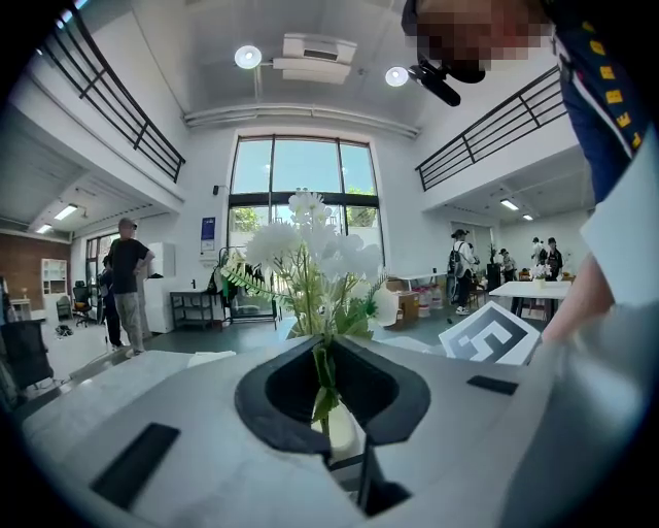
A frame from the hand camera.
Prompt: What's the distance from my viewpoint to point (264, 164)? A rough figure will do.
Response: 278 cm.

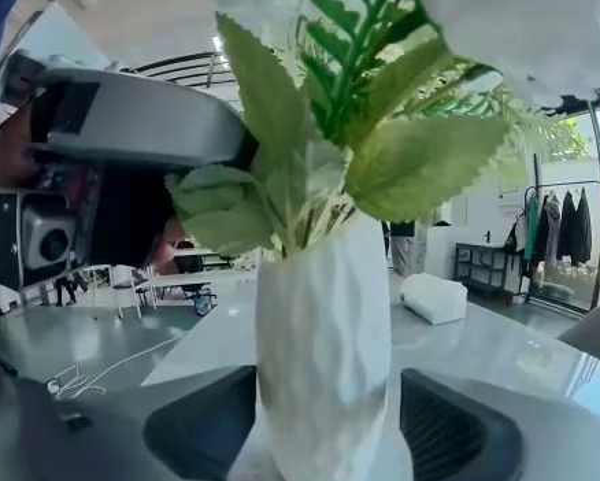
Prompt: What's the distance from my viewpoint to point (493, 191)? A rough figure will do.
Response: 194 cm.

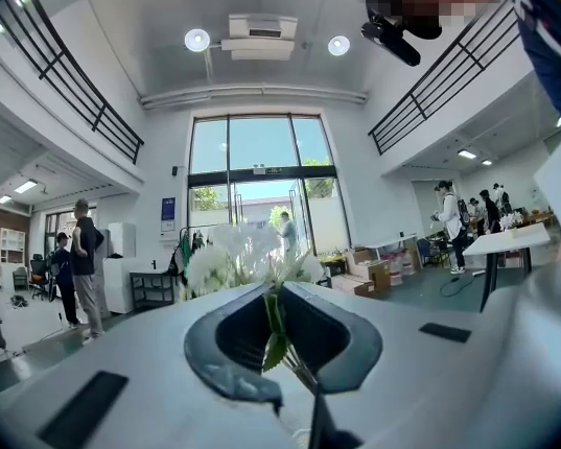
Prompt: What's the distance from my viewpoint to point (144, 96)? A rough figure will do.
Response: 202 cm.

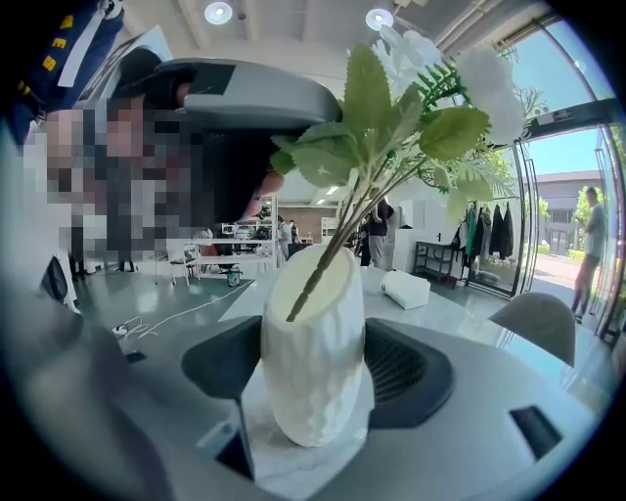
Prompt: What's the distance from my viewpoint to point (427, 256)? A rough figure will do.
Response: 241 cm.

